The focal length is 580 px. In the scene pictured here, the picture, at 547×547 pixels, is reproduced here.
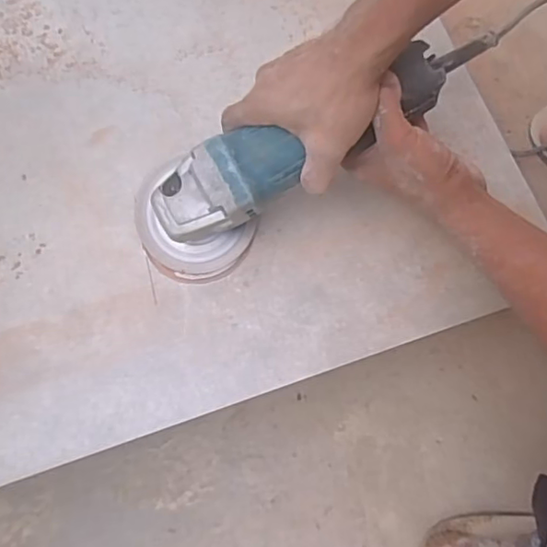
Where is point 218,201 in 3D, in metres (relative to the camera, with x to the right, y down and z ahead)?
(-0.039, -0.055, 0.425)

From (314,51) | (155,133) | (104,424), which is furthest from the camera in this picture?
(155,133)

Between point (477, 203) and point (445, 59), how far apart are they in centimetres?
13.7

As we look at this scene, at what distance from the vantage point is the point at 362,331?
0.484m

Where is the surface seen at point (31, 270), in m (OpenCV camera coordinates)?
(-0.205, -0.005, 0.508)

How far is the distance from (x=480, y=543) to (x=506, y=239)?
0.943 feet

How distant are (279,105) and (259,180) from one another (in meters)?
0.059

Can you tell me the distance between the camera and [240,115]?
1.399ft

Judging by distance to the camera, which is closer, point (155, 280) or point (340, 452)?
point (155, 280)

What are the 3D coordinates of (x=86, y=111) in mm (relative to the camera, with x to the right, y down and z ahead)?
(-177, -155, 545)

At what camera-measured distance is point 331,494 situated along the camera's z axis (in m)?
0.557

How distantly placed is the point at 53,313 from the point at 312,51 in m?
0.300

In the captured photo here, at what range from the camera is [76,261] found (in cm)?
50.7

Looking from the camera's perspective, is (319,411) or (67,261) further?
(319,411)

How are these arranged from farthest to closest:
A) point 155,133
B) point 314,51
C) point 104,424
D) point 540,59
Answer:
point 540,59
point 155,133
point 104,424
point 314,51

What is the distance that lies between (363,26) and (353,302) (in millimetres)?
224

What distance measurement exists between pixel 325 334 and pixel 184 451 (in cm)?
19.4

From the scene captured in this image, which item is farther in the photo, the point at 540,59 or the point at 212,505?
the point at 540,59

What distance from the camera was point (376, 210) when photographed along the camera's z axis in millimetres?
508

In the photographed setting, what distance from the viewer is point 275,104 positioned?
401 mm

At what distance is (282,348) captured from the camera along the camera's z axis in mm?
482

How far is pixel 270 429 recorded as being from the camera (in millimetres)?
574

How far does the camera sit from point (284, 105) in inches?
15.64
